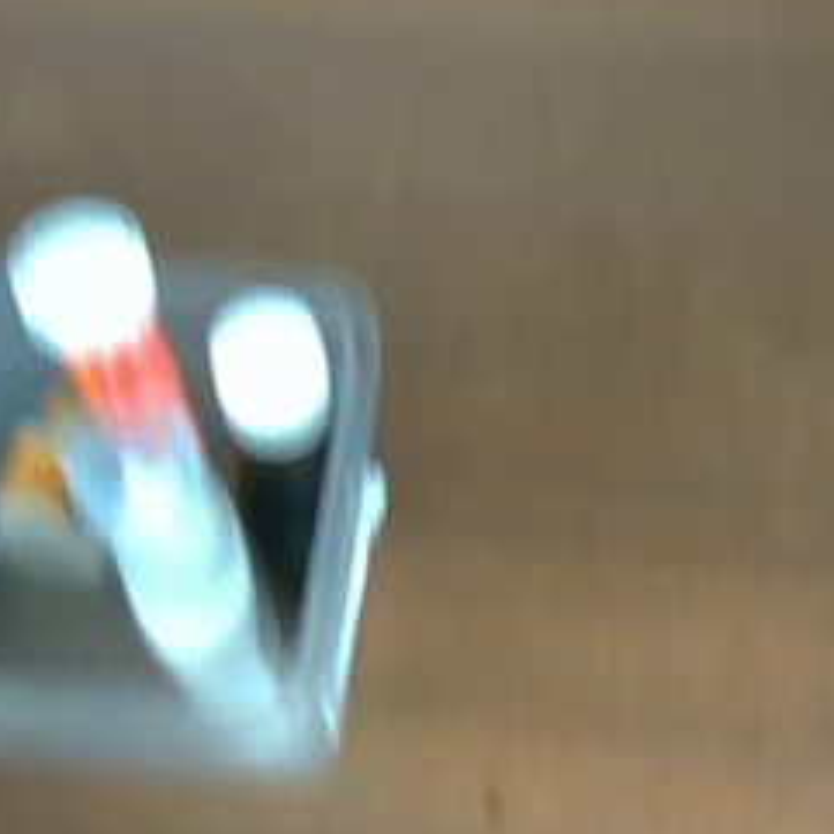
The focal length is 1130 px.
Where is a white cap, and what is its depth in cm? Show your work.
Position in the image: (264, 340)
Opposite edges: (215, 388), (326, 360)
Apparent span = sqrt((326 - 215)^2 + (388 - 360)^2) = 114 px
Actual span ≈ 3.0 cm
Distance = focal length * actual span / apparent span = 1130 * 3.0 / 114 = 29.7 cm
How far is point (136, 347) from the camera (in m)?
0.28
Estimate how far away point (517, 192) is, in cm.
47.4
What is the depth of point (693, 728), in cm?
36.4
